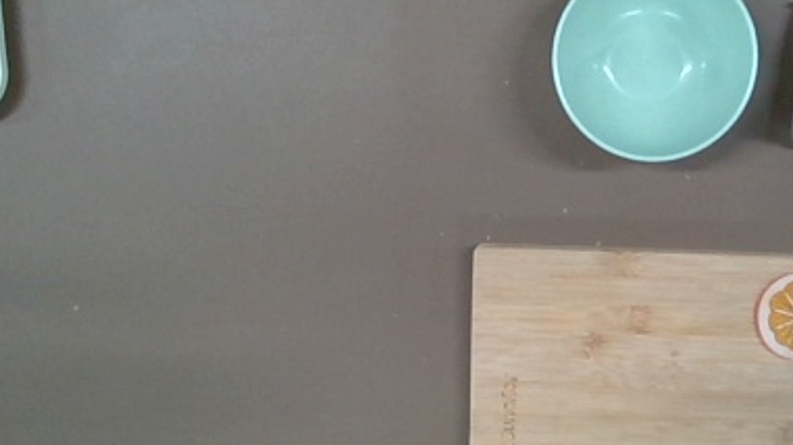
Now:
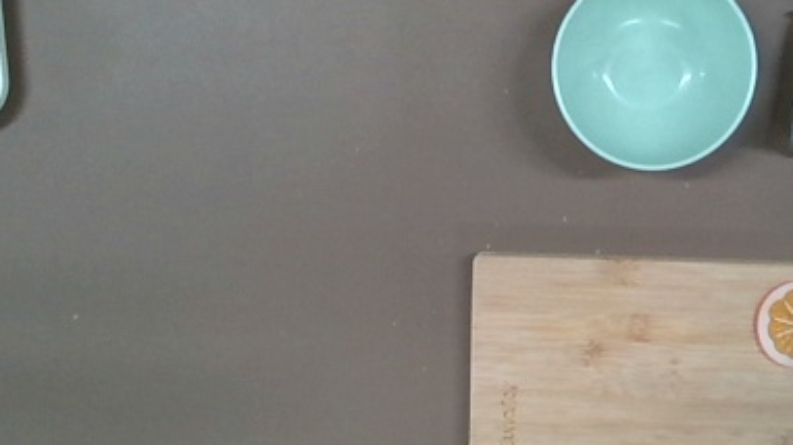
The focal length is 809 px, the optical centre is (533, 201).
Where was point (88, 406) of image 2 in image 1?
[89, 398]
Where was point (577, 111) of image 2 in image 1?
[578, 102]
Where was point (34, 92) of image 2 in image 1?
[33, 83]
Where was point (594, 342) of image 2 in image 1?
[594, 333]
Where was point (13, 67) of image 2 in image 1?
[12, 58]
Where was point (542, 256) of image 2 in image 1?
[542, 248]
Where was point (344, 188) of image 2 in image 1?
[344, 179]
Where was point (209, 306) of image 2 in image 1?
[209, 298]
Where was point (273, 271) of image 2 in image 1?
[273, 263]
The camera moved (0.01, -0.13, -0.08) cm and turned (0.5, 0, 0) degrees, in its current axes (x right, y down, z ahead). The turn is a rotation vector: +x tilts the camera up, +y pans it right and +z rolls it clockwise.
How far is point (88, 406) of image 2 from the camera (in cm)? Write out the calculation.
Match in image 1: (89, 398)
Lens distortion: small
Corrected for the turn = (89, 398) rotated by (-0.5, 0, 0) degrees = (88, 405)
Parallax in y = 405 - 406 = -1 px, too small to triangulate
Estimated depth ~ 56.5 cm
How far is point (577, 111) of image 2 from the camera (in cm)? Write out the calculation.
Match in image 1: (578, 102)
Lens distortion: small
Corrected for the turn = (578, 102) rotated by (-0.5, 0, 0) degrees = (578, 109)
Parallax in y = 109 - 111 = -2 px, too small to triangulate
Estimated depth ~ 49.4 cm
